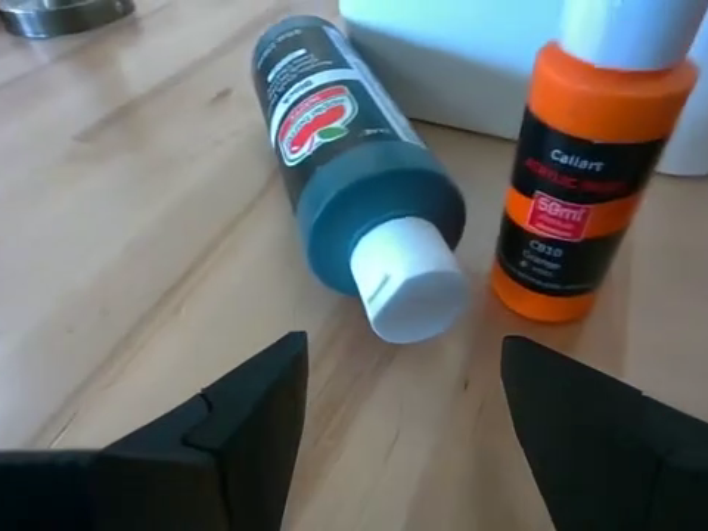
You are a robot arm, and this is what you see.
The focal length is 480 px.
the camera and pixel 199,25 less than 27 centimeters apart? Yes or no? -> no
What is the direct line distance between pixel 527,320 and pixel 248,180? Use centimetres. Reply in plain English. -> About 12.7 centimeters apart.
depth from camera for pixel 370,146
Use centimetres. Reply in plain English. -> 12.9 centimeters from the camera.
Quick one: depth of pixel 527,320? Use centimetres. Reply in plain English. -> The camera is 14.7 centimeters from pixel 527,320.
From the camera's viewpoint, is pixel 484,382 closer in than pixel 248,180? Yes or no? -> yes
How far into the scene is pixel 344,155, counting from the camera? Use centimetres. Reply in plain English. -> Roughly 12.9 centimeters.
